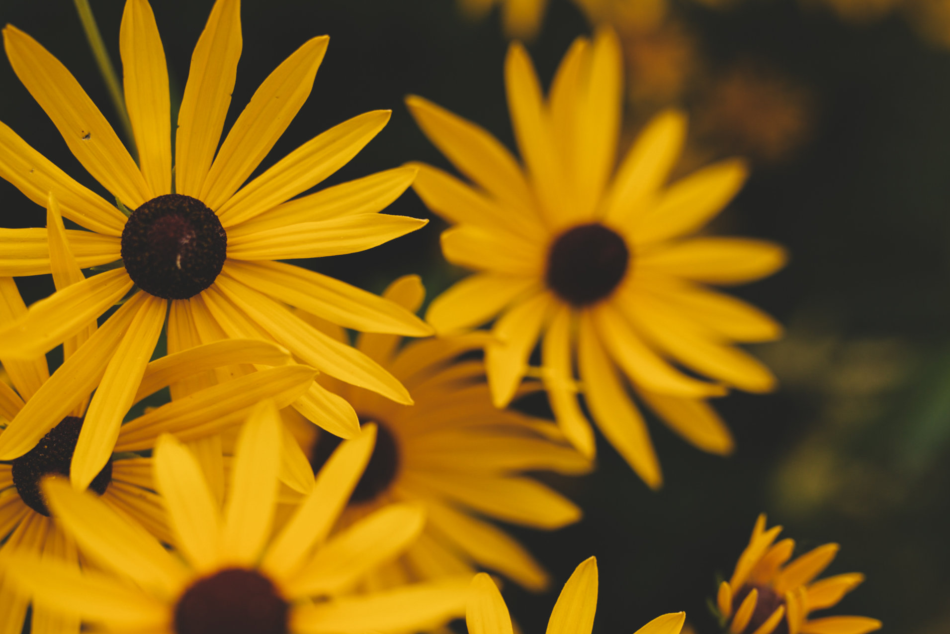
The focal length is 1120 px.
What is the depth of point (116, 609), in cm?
12.7
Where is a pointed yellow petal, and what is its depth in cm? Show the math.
Position in the image: (76, 118)
Edges: (6, 26), (142, 203)
Apparent size = sqrt((142 - 6)^2 + (203 - 26)^2) = 223 px
Physical size: about 3.2 cm
Distance from the camera = focal length * physical size / apparent size = 1120 * 3.2 / 223 = 16.1 cm
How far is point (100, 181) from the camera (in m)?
0.165
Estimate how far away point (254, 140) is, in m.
0.167
